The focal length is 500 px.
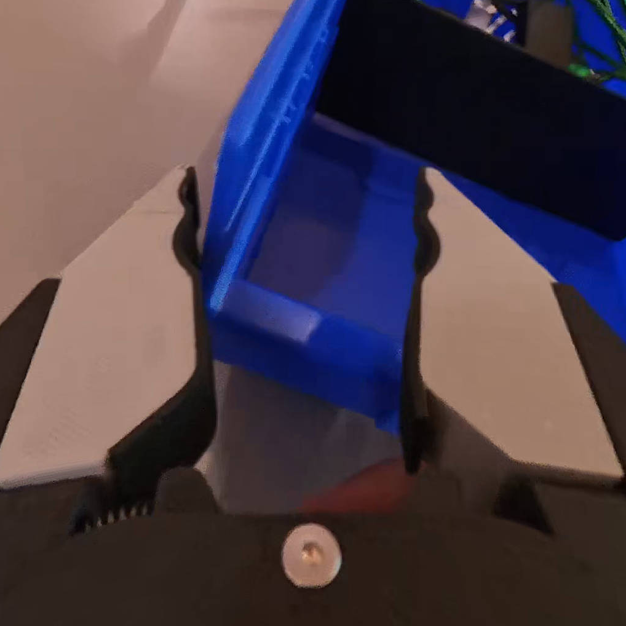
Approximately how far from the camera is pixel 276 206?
0.678ft

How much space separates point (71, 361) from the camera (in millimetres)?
77

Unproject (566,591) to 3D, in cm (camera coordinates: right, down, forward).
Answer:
(2.4, 2.5, 5.4)

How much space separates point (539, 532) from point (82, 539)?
0.050 meters

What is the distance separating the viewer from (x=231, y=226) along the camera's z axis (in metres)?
0.117

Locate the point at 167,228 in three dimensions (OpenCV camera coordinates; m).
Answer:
(-0.031, -0.019, 0.102)

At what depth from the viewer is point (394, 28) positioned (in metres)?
0.193

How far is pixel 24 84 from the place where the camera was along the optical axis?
20.2cm

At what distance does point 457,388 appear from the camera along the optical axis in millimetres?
75

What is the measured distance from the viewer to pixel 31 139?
0.193 meters

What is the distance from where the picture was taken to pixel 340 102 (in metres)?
0.234

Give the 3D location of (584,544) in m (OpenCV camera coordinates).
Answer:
(0.030, 0.024, 0.061)

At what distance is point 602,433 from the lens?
7.1 centimetres
